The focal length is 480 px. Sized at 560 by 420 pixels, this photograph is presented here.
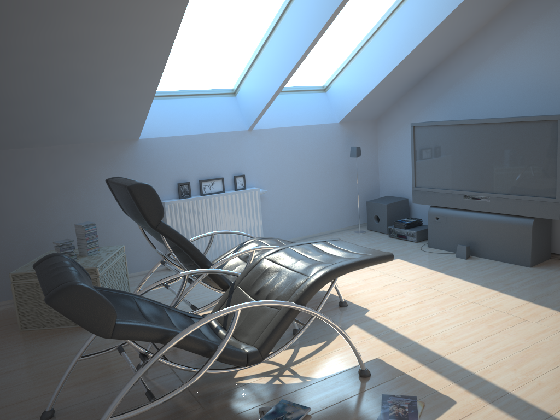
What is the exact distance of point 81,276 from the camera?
2331mm

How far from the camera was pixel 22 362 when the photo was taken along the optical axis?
350 cm

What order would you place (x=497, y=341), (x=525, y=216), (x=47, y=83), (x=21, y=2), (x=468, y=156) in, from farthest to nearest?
(x=468, y=156) > (x=525, y=216) > (x=47, y=83) > (x=497, y=341) > (x=21, y=2)

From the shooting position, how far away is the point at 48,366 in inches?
134

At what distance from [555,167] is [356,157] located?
255cm

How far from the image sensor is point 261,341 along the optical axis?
2.66m

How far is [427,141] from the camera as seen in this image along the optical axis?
5.52 metres

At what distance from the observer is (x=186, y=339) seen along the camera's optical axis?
2.41m

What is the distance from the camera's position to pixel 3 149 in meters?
4.60

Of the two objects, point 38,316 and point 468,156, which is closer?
point 38,316

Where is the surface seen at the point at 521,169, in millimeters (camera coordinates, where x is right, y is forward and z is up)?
(2335, 4690, 389)

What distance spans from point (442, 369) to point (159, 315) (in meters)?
1.74

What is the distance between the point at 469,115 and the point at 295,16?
2364mm

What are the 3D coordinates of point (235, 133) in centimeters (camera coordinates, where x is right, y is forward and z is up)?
(-53, 583, 92)

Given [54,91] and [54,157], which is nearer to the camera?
[54,91]

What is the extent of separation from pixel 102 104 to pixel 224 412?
3.00 metres

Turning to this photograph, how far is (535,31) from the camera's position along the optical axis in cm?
480

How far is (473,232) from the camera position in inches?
204

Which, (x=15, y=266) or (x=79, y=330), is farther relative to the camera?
(x=15, y=266)

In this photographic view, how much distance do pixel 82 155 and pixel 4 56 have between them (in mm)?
1620

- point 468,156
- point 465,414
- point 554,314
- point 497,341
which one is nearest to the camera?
point 465,414

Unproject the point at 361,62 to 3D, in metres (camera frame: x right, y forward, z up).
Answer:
(1.01, 6.03, 1.83)

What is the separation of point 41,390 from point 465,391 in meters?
2.60
